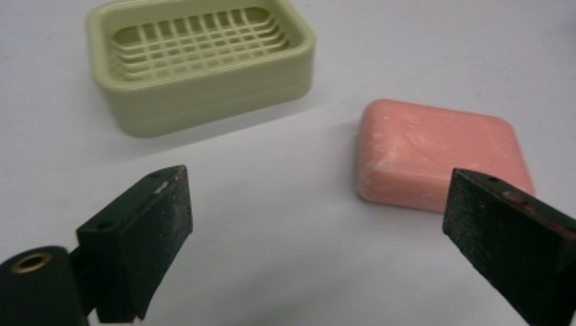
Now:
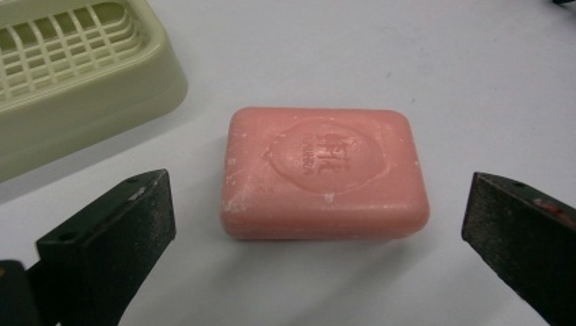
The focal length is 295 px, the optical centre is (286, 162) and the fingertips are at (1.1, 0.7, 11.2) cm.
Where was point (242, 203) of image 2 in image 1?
[390, 165]
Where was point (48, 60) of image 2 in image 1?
[213, 45]
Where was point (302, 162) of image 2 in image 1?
[433, 143]
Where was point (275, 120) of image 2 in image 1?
[408, 111]
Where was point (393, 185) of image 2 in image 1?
[506, 171]
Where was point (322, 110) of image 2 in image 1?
[443, 109]
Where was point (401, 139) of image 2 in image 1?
[509, 138]
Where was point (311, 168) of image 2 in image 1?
[441, 149]
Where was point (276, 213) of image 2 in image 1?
[415, 177]
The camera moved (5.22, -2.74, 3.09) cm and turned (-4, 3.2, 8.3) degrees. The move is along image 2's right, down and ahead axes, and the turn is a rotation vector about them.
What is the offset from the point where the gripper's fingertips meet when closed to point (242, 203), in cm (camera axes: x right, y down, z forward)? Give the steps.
Same point in image 1: (390, 165)
Lens distortion: small
Without the rotation = (390, 165) rotated by (4, -3.2, -8.3) degrees = (370, 131)
Parallax in x = 370 - 242 = 128 px
Pixels from centre = 370 - 286 = 84 px
Depth = (focal length · move right - pixels from centre · move ahead) / parallax = (295 · 5.22 - 84 · 3.09) / 128 = (1539.9 - 259.56) / 128 = 1280.34 / 128 = 10.0 cm
Right of the camera = (x - centre x) · depth / focal length = (242 - 286) · 10.0 / 295 = -1.5 cm
Down from the camera = (y - centre y) · depth / focal length = (203 - 162) · 10.0 / 295 = 1.4 cm
Offset = (right, down, depth) - fingertips = (-1.5, 1.4, 10.0) - (1.1, 0.7, 11.2) = (-2.6, 0.7, -1.2) cm
Would closing now pinch that exact spot? maybe
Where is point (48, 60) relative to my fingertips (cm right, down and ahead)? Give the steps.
Same point in image 1: (213, 45)
Lens distortion: small
Without the rotation = (213, 45) rotated by (4, -3.2, -8.3) degrees = (174, 32)
Parallax in x = 174 - 48 = 126 px
Pixels from centre = 174 - 286 = -112 px
Depth = (focal length · move right - pixels from centre · move ahead) / parallax = (295 · 5.22 - (-112) · 3.09) / 126 = (1539.9 - (-346.08)) / 126 = 1885.98 / 126 = 15.0 cm
Right of the camera ≈ -12.3 cm
Down from the camera ≈ -5.3 cm
Offset = (right, down, depth) - fingertips = (-12.3, -5.3, 15.0) - (1.1, 0.7, 11.2) = (-13.4, -6.0, 3.8) cm
Would closing now pinch that exact spot? no
